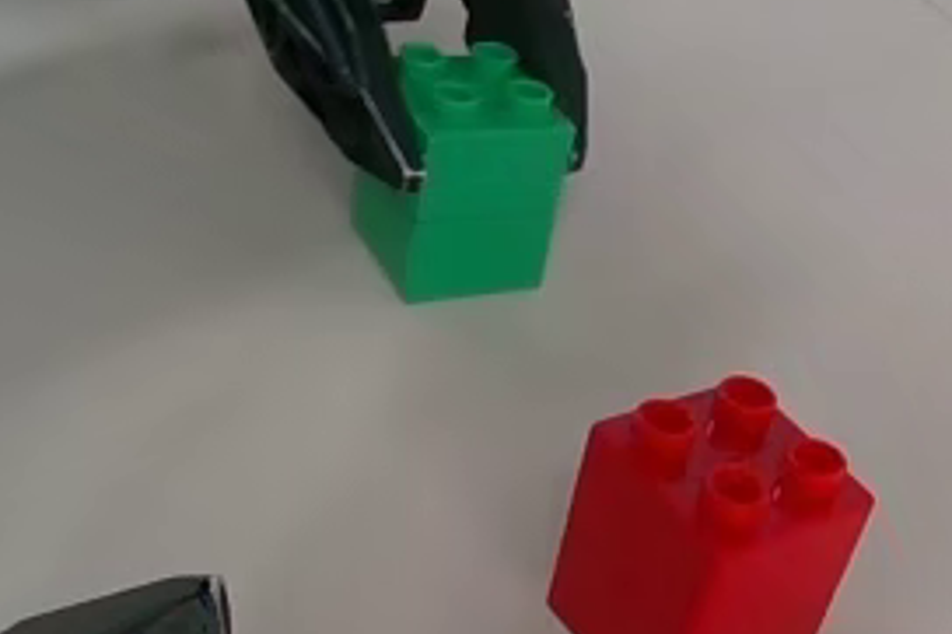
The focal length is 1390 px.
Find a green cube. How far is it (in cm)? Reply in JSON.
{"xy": [474, 232], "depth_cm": 27.3}
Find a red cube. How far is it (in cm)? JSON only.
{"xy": [715, 520], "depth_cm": 19.1}
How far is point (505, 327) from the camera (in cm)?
27.8
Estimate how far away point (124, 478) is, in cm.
22.4
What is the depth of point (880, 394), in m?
0.29
